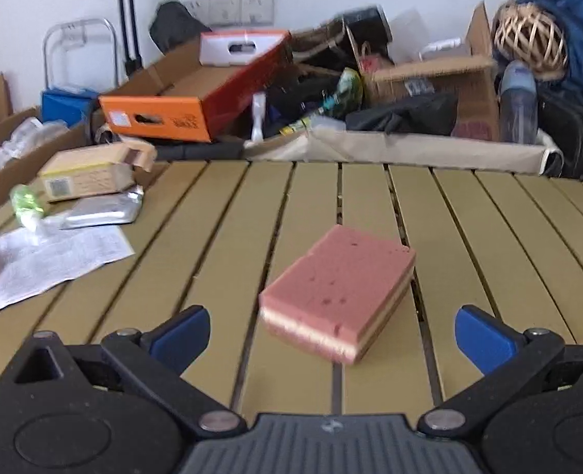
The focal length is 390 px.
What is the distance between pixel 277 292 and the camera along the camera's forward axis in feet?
0.816

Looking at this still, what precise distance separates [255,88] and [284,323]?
503 millimetres

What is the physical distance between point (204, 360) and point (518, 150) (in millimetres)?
511

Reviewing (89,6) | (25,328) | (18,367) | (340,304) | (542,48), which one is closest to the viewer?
(18,367)

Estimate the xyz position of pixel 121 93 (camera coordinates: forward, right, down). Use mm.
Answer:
(616, -315, -251)

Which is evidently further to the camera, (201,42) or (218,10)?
(218,10)

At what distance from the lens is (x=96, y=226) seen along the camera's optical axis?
0.388 meters

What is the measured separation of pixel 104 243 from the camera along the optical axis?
0.360 m

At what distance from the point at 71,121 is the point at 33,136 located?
0.698 feet

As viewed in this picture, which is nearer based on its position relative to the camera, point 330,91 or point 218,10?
point 330,91

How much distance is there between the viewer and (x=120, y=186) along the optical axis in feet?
1.473

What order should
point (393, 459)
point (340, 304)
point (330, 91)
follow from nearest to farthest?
1. point (393, 459)
2. point (340, 304)
3. point (330, 91)

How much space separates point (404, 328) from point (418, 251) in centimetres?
9.6

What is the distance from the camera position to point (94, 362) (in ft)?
0.284

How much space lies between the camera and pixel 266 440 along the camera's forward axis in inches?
2.27

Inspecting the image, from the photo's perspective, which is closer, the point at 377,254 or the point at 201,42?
the point at 377,254

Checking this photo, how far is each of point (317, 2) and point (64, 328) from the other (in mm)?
934

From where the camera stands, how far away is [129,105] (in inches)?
22.21

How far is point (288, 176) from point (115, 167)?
0.718 ft

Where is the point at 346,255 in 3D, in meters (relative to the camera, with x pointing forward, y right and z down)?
(0.277, 0.040, 0.013)

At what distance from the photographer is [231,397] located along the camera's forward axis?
219mm

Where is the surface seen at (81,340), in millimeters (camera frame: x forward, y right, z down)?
(255, -161, 80)

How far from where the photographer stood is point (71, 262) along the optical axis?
333 millimetres
